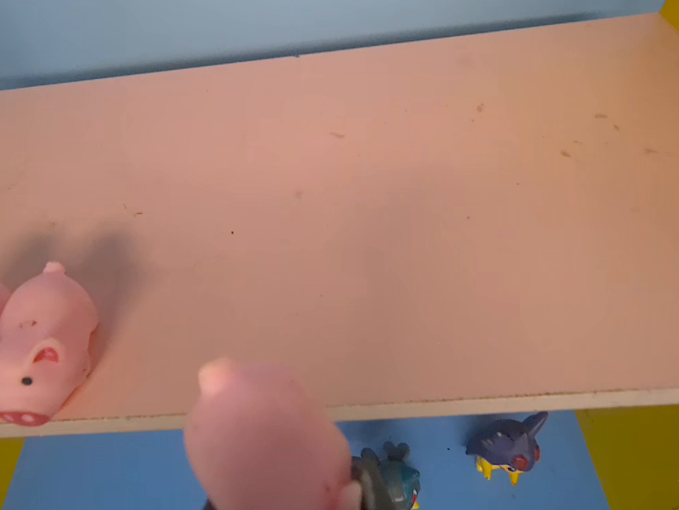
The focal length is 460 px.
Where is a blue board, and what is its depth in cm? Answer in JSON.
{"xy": [103, 491], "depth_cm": 38.1}
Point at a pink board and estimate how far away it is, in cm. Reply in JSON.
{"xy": [517, 220], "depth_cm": 18.3}
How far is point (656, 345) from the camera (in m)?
0.15
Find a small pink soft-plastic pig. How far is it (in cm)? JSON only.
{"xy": [34, 354], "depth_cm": 14.4}
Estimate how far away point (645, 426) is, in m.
0.29
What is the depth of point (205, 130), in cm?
23.8
